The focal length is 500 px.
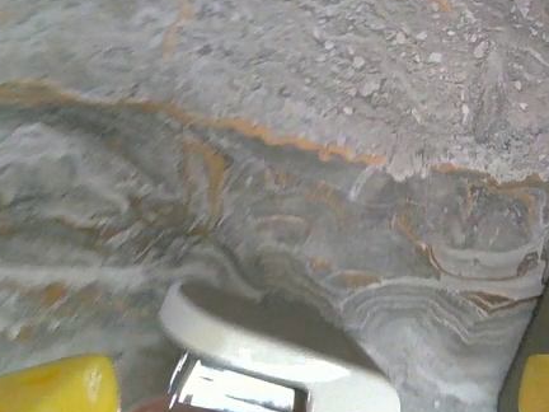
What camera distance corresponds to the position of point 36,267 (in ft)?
0.40

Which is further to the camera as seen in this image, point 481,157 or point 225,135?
point 481,157

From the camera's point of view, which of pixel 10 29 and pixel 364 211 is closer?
pixel 10 29

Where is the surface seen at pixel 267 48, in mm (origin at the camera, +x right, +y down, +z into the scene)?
(-2, -40, 127)

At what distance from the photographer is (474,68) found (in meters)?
0.14

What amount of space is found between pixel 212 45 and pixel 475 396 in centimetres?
14.3

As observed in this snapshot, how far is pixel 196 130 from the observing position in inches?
4.99

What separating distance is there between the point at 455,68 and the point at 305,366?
0.10 metres

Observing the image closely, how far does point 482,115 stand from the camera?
14.8cm

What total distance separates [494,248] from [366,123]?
63mm

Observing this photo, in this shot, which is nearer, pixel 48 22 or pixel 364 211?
pixel 48 22

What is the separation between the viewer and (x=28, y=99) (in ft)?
0.38

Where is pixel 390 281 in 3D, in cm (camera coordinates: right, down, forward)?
(3.6, 2.3, 15.0)

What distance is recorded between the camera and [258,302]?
140 mm

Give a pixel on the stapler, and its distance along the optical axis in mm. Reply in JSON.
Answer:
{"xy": [267, 398], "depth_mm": 124}

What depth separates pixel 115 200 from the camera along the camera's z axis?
125mm

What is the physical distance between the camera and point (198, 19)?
122mm
